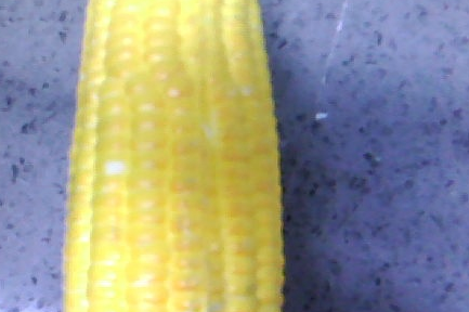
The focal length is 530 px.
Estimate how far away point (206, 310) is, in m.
0.096
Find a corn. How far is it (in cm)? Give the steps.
Location: (174, 261)
Edges: (65, 247), (282, 244)
Span in pixels = √((282 − 65)² + (247 − 244)²) = 217 px
Real span ≈ 4.3 cm
Distance = focal length × real span / span in pixels = 530 × 4.3 / 217 = 10.5 cm
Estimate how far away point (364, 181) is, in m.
0.150
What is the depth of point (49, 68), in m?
0.153
